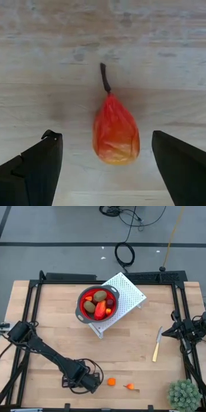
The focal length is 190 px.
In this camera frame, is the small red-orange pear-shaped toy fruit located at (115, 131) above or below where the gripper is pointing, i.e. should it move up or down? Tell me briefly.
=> The gripper should go up.
